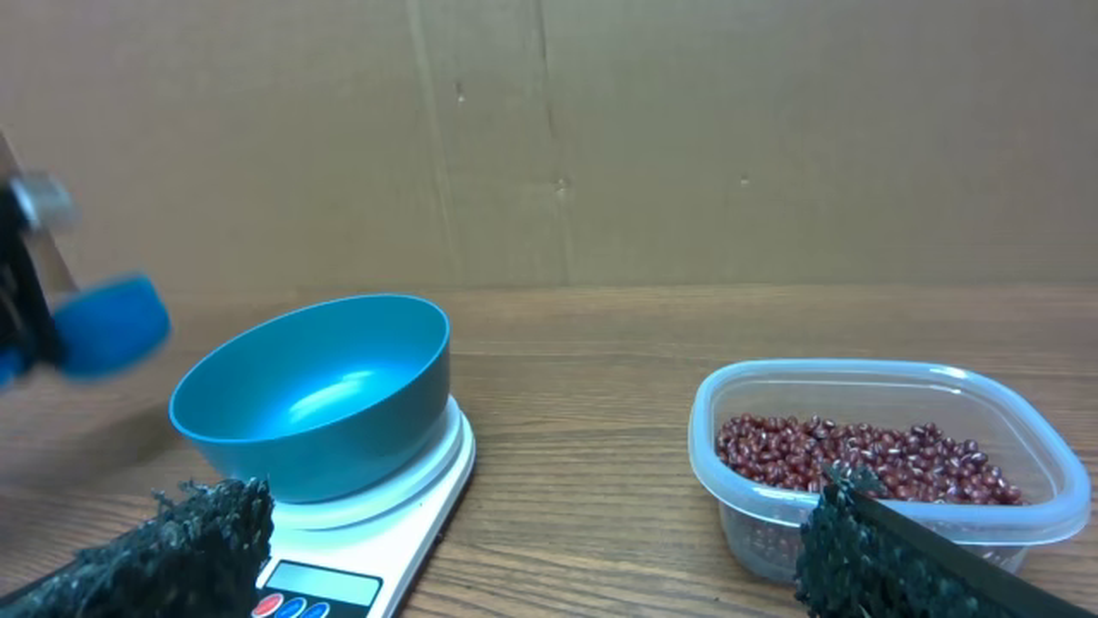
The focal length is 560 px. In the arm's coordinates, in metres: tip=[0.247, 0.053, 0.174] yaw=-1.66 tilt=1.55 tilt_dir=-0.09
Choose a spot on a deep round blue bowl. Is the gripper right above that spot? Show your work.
Deep round blue bowl: at (306, 405)
Where the gripper would land: below the picture
Error right in the picture ≈ -0.192 m
Error up in the picture ≈ 0.260 m
Picture right, in the arm's axes = (cos(yaw), sin(yaw)) = (cos(-1.66), sin(-1.66)) = (-0.089, -0.996)
Picture up, in the arm's axes = (-sin(yaw), cos(yaw)) = (0.996, -0.089)
Move = error right × picture right + error up × picture up = -0.192 × (-0.089, -0.996) + 0.260 × (0.996, -0.089) = (0.276, 0.168) m
Target = tip + move = (0.247, 0.053) + (0.276, 0.168) = (0.523, 0.221) m
Length of the move = √(0.276² + 0.168²) = 0.323 m
Lined up (within 0.02 m)? 0.323 ≥ 0.02, so no
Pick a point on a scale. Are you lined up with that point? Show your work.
Scale: at (352, 543)
Where the gripper would land: below the picture
Error right in the picture ≈ -0.128 m
Error up in the picture ≈ 0.150 m
Picture right, in the arm's axes = (cos(yaw), sin(yaw)) = (cos(-1.66), sin(-1.66)) = (-0.089, -0.996)
Picture up, in the arm's axes = (-sin(yaw), cos(yaw)) = (0.996, -0.089)
Move = error right × picture right + error up × picture up = -0.128 × (-0.089, -0.996) + 0.150 × (0.996, -0.089) = (0.161, 0.114) m
Target = tip + move = (0.247, 0.053) + (0.161, 0.114) = (0.408, 0.167) m
Length of the move = √(0.161² + 0.114²) = 0.197 m
Lined up (within 0.02 m)? 0.197 ≥ 0.02, so no
